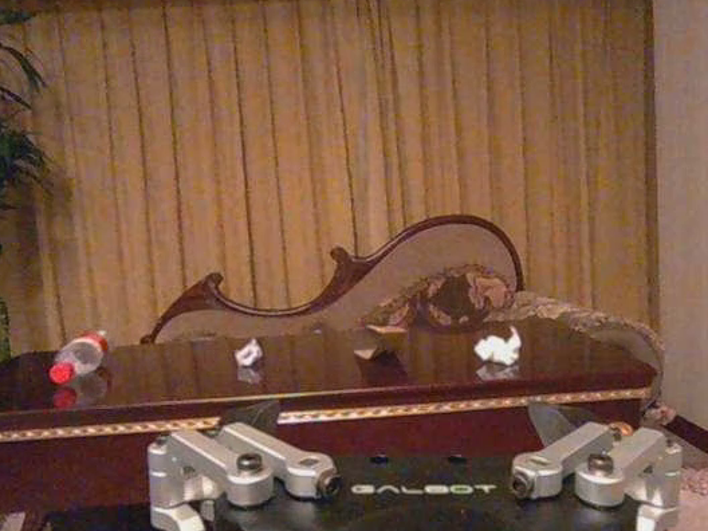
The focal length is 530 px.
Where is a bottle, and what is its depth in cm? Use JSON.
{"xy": [81, 356], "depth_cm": 92.9}
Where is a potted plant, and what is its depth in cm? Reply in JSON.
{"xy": [0, 158], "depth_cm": 216.8}
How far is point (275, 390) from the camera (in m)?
0.760
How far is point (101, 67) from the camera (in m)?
2.707
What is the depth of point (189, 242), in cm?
282.2
